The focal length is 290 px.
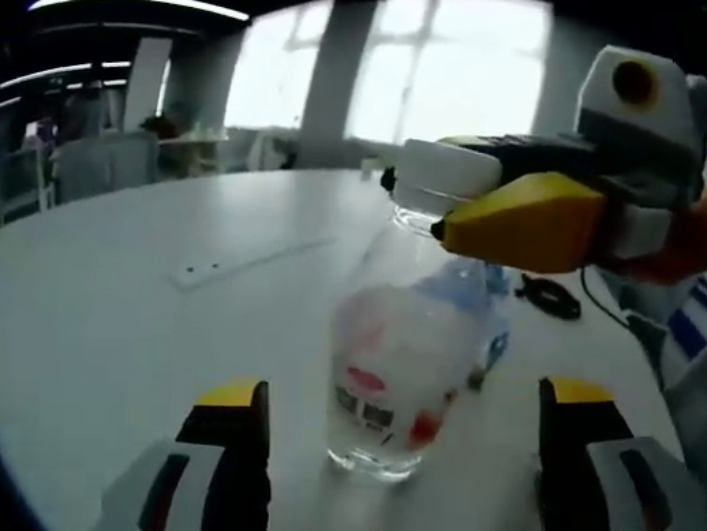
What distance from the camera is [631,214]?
0.061 m

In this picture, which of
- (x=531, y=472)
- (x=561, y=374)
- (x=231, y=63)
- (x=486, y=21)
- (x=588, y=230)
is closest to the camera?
(x=588, y=230)

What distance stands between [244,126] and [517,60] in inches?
134.18

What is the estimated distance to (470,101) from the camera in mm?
2043

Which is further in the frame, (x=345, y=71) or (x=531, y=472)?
(x=345, y=71)

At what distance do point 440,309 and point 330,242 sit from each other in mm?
407

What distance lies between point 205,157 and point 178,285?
3030 millimetres

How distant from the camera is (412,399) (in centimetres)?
9.1

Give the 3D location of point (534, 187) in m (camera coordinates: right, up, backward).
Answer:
(0.048, 0.021, -0.066)

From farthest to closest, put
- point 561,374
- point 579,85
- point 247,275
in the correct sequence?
point 579,85
point 247,275
point 561,374

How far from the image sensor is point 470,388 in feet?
0.728

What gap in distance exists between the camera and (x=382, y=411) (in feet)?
0.315

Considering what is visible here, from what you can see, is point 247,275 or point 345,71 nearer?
point 247,275

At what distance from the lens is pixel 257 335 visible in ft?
0.820

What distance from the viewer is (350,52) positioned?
246.1 cm

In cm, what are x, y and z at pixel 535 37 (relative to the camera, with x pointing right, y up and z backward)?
(143.9, 194.8, -149.7)

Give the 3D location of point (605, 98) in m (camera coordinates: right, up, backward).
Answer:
(0.129, 0.090, -0.089)

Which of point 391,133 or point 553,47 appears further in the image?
point 391,133

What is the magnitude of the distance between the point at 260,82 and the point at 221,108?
0.866 metres

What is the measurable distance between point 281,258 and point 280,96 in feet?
11.407

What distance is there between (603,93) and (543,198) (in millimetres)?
114

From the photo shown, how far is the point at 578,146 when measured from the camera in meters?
0.105

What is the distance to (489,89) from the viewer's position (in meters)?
1.914
